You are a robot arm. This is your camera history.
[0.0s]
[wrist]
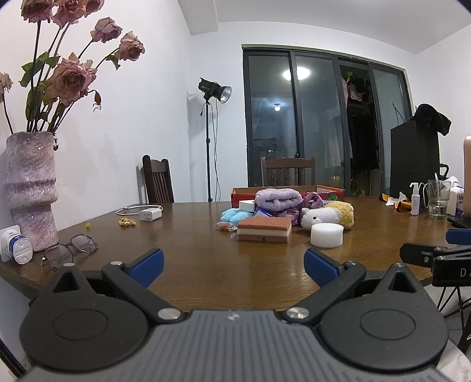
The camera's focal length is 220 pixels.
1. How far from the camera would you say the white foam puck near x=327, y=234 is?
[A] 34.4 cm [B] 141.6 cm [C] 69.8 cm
A
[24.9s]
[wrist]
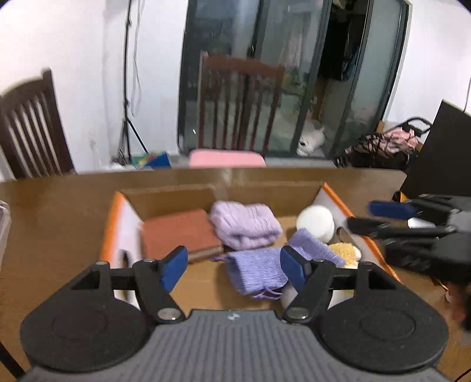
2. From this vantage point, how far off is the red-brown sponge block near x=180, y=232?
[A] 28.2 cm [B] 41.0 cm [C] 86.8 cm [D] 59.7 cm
A
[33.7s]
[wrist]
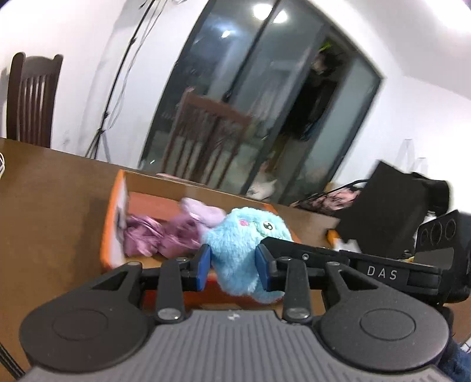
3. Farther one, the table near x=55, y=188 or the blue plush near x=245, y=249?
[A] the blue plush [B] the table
B
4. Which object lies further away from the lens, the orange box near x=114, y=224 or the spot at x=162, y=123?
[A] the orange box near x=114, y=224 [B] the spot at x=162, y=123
B
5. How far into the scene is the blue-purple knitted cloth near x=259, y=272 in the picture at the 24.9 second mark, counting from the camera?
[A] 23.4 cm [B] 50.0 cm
A
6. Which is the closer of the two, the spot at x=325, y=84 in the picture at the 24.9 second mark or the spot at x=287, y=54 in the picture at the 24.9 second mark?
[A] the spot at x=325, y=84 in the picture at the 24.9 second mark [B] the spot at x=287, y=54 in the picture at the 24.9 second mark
B
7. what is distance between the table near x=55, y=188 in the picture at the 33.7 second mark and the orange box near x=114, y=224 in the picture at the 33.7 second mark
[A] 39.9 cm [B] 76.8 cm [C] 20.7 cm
C
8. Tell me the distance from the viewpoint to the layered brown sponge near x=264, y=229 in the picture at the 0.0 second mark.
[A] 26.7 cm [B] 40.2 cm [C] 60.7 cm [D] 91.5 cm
B
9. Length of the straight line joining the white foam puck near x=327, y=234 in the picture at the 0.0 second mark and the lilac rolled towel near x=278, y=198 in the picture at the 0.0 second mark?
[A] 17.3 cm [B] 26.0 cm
A
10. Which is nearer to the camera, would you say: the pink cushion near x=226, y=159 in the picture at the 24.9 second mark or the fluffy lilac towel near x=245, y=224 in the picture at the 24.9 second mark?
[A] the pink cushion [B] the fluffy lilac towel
B
